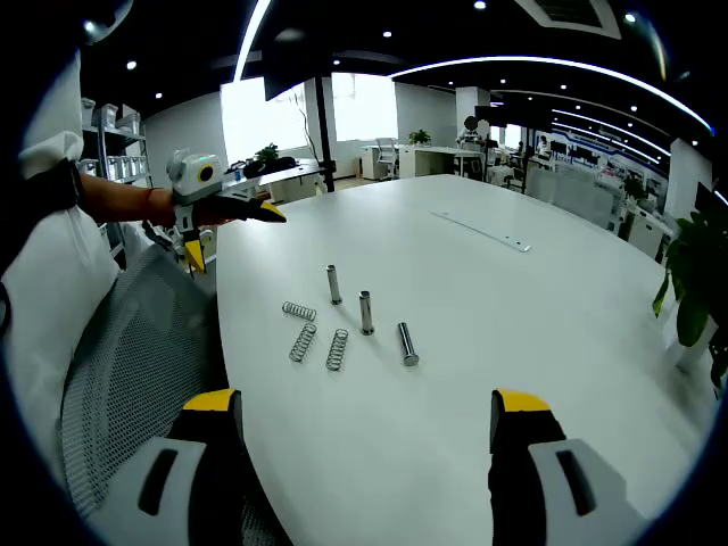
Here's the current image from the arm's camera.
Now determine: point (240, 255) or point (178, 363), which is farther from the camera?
point (240, 255)

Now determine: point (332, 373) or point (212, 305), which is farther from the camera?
point (212, 305)

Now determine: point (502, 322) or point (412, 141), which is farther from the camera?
point (412, 141)

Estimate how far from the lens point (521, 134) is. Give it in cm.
424.0 cm

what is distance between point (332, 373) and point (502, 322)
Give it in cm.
22.7 cm

